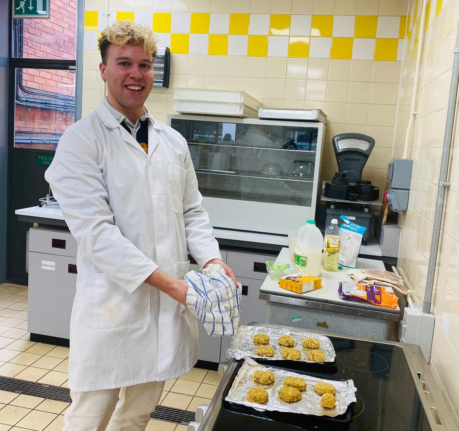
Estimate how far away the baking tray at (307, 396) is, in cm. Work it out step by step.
Edge pixels: (236, 375), (355, 401)
True size ≈ 29.8 cm
Apparent size = √((355 − 236)² + (401 − 375)²) = 122 px
Focal length ≈ 440 px
Depth = focal length × true size / apparent size = 440 × 29.8 / 122 = 107.5 cm
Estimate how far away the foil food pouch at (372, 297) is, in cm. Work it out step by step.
Edge pixels: (338, 289), (398, 299)
True size ≈ 25.0 cm
Apparent size = √((398 − 338)² + (299 − 289)²) = 61 px
Depth = focal length × true size / apparent size = 440 × 25.0 / 61 = 180.3 cm
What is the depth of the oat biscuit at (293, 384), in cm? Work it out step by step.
Edge pixels: (284, 379), (306, 386)
True size ≈ 6.2 cm
Apparent size = √((306 − 284)² + (386 − 379)²) = 23 px
Depth = focal length × true size / apparent size = 440 × 6.2 / 23 = 118.6 cm
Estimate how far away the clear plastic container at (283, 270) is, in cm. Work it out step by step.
Edge pixels: (266, 269), (298, 271)
True size ≈ 14.7 cm
Apparent size = √((298 − 266)² + (271 − 269)²) = 32 px
Depth = focal length × true size / apparent size = 440 × 14.7 / 32 = 202.1 cm
